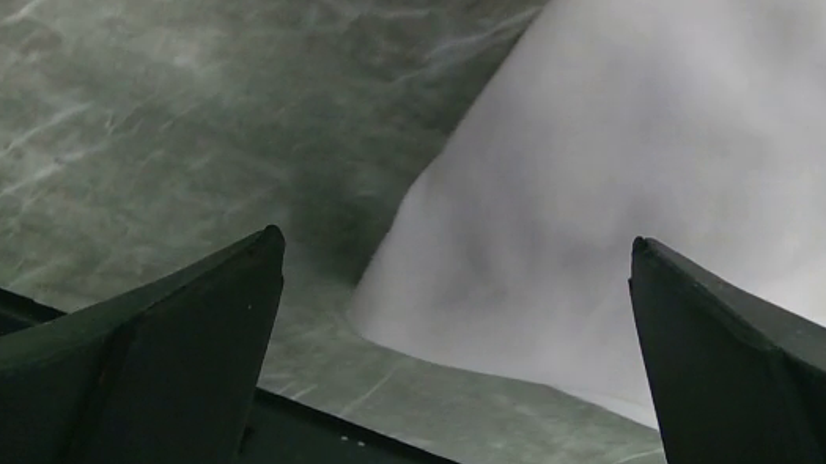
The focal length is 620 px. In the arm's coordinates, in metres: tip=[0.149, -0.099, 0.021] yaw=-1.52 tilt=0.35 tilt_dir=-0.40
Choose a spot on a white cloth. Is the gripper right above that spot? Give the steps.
White cloth: at (749, 84)
Where the gripper would land: (447, 210)
Gap right in the picture ≈ 0.074 m
Gap up in the picture ≈ 0.033 m
Picture right, in the arm's axes = (cos(yaw), sin(yaw)) = (cos(-1.52), sin(-1.52)) = (0.051, -0.999)
Picture up, in the arm's axes = (-sin(yaw), cos(yaw)) = (0.999, 0.051)
Move = gap right × picture right + gap up × picture up = 0.074 × (0.051, -0.999) + 0.033 × (0.999, 0.051) = (0.037, -0.072) m
Target = tip + move = (0.149, -0.099) + (0.037, -0.072) = (0.186, -0.171) m
Length of the move = √(0.037² + (-0.072)²) = 0.081 m
Lined up (within 0.02 m)? 0.081 ≥ 0.02, so no
